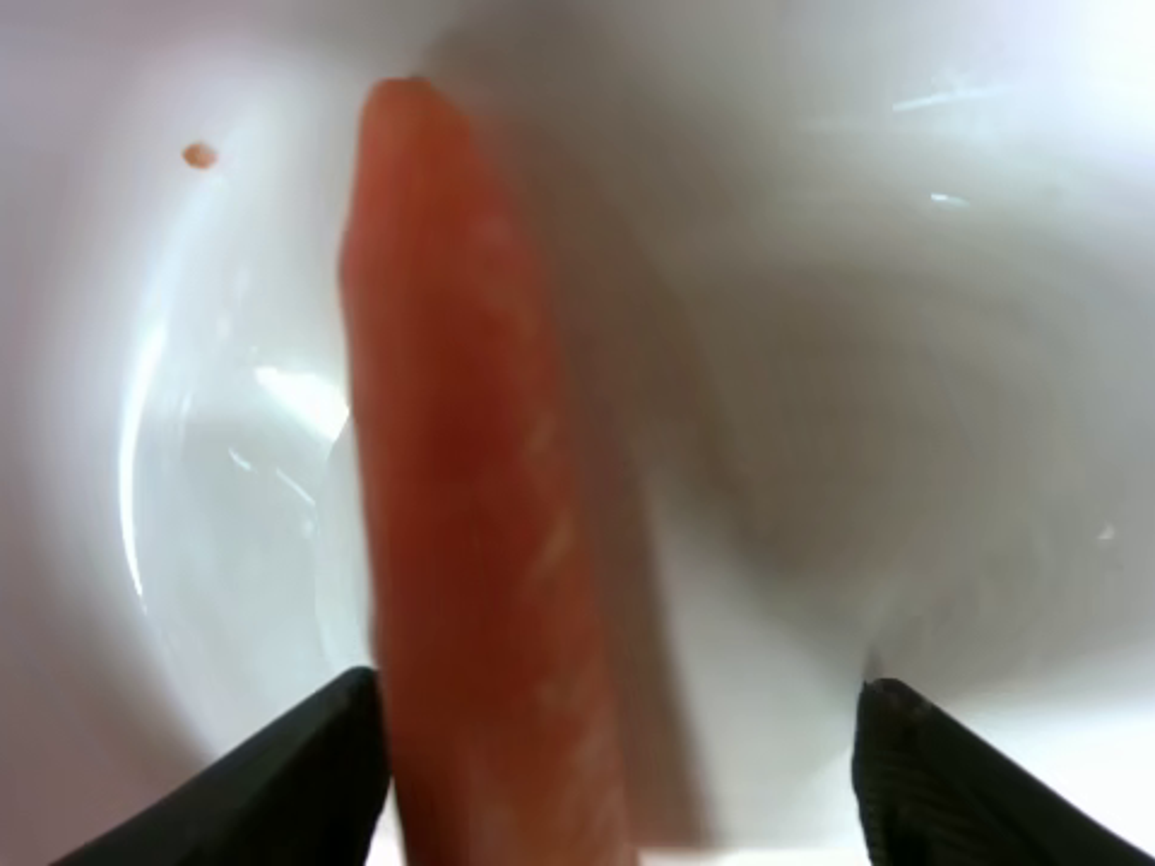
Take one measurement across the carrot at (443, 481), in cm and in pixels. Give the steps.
Physical span ≈ 2.2 cm
Endpoints: (364, 493), (571, 463)
Span in the image = √((571 - 364)² + (493 - 463)²) = 209 px
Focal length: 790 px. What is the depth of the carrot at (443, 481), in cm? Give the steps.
Depth = focal length × physical span / span in the image = 790 × 2.2 / 209 = 8.3 cm
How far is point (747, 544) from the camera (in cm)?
8.9
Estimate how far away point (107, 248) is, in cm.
7.2
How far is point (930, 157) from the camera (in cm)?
6.9
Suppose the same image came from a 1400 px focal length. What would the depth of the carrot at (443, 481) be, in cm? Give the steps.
Depth = focal length × physical span / span in the image = 1400 × 2.2 / 209 = 14.7 cm
